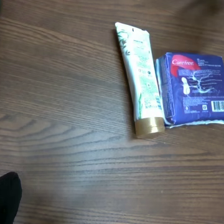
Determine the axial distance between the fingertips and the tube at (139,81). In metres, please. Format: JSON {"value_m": 0.250}
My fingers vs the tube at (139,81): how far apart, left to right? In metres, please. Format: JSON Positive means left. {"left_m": -0.027}
